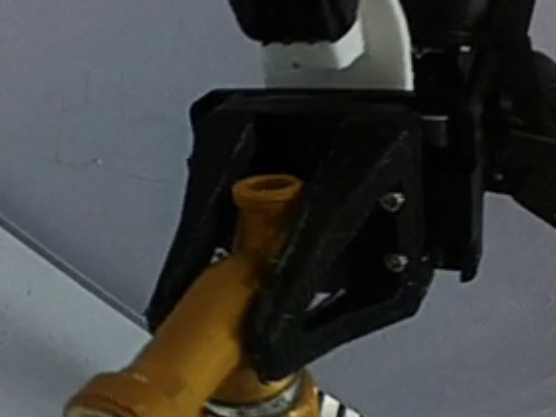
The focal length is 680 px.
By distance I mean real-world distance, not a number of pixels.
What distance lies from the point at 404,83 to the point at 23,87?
51.2cm

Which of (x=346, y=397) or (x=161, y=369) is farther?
(x=346, y=397)

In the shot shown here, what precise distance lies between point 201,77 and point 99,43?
0.102 metres

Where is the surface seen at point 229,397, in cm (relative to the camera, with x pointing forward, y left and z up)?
(16.9, 1.2, -4.8)

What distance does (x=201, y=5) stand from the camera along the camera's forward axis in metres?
0.565

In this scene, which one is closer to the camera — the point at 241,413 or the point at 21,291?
the point at 241,413

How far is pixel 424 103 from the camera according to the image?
21.4 cm

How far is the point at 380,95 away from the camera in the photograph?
21.2 cm

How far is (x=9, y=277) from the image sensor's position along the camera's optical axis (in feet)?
2.036

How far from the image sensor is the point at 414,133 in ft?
0.634

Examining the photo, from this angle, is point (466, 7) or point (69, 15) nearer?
point (466, 7)

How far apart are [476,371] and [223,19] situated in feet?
1.413

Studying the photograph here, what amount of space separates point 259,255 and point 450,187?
0.078 meters

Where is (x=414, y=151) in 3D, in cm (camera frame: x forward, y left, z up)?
(19.6, -4.0, 1.7)

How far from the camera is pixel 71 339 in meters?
0.613

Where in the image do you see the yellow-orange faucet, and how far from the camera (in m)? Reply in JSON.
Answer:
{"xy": [173, 391], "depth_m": 0.139}

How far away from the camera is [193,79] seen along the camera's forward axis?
0.595 metres

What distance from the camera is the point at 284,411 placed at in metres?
0.175
